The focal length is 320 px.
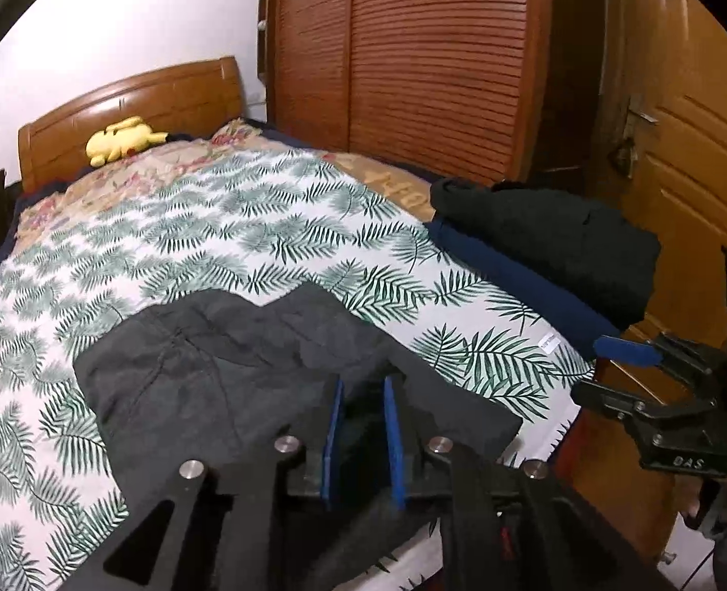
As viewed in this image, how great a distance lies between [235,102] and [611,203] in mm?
2012

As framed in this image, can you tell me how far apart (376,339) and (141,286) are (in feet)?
1.44

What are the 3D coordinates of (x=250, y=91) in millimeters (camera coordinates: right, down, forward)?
(-748, -1347, 1654)

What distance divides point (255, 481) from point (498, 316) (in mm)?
365

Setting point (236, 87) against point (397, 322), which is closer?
point (397, 322)

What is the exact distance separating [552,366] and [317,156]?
0.76 m

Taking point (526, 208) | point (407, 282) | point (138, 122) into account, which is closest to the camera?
point (526, 208)

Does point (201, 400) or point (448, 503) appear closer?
point (448, 503)

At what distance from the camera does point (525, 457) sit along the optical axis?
231 mm

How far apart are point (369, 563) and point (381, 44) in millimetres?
1142

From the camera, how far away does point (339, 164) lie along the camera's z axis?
752 millimetres

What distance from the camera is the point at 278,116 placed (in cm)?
146.2

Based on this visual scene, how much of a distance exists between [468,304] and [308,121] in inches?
48.31

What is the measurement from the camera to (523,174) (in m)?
0.61

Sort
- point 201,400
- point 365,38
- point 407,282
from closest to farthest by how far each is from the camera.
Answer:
point 201,400, point 407,282, point 365,38

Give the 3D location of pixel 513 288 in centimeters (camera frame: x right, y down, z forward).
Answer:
(20.0, -1.1, 38.4)

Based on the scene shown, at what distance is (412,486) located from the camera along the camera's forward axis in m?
0.07

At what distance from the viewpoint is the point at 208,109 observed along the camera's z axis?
145.7 centimetres

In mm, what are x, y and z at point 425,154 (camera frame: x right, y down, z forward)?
(181, -412, 839)

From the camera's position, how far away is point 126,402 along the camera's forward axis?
20.5 cm

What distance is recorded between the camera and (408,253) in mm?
513

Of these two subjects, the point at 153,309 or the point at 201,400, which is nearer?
the point at 201,400

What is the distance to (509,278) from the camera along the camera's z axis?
38.8 centimetres
